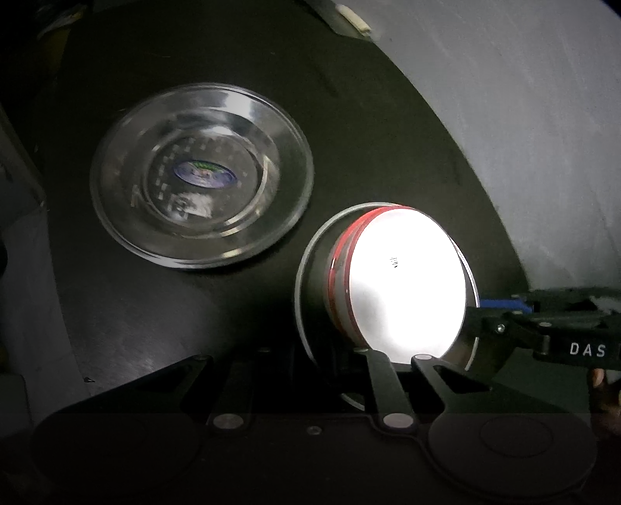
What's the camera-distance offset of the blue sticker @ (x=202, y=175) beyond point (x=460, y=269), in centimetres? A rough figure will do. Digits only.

4

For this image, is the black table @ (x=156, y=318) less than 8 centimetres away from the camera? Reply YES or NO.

NO.

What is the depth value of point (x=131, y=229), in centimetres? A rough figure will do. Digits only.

16

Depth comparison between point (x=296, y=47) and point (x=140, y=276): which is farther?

point (x=296, y=47)

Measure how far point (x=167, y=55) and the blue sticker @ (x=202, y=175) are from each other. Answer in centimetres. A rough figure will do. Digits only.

19

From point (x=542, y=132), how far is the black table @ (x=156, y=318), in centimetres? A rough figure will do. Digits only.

44

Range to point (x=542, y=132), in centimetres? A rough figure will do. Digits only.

24

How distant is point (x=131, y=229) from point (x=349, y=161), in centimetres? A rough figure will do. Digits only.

20

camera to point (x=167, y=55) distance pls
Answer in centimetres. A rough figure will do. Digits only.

23

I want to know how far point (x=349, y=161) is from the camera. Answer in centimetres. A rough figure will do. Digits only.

27

